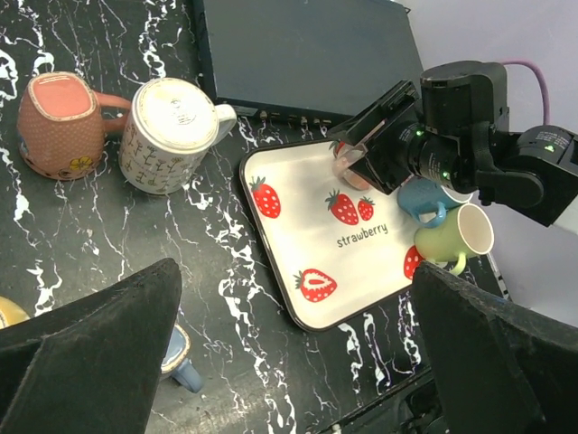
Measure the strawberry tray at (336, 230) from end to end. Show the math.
Physical span ≈ 26.5 cm
Edges: (303, 143), (368, 308)
Span in pixels = sqrt((368 - 303)^2 + (308 - 143)^2) = 177 px
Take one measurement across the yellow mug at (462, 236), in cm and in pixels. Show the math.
Physical span ≈ 11.7 cm
Edges: (425, 259), (490, 221)
Span in pixels = sqrt((490 - 425)^2 + (259 - 221)^2) = 75 px
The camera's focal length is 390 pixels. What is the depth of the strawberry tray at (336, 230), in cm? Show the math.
Distance = focal length * physical span / span in pixels = 390 * 26.5 / 177 = 58.4 cm
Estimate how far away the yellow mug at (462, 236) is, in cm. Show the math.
Distance = focal length * physical span / span in pixels = 390 * 11.7 / 75 = 60.8 cm
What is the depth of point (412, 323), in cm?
61.2
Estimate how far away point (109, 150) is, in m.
0.46
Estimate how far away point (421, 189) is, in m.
0.62
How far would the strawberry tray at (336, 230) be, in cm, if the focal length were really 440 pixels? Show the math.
Distance = focal length * physical span / span in pixels = 440 * 26.5 / 177 = 65.9 cm
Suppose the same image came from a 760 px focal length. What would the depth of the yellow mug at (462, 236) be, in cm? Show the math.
Distance = focal length * physical span / span in pixels = 760 * 11.7 / 75 = 118.6 cm
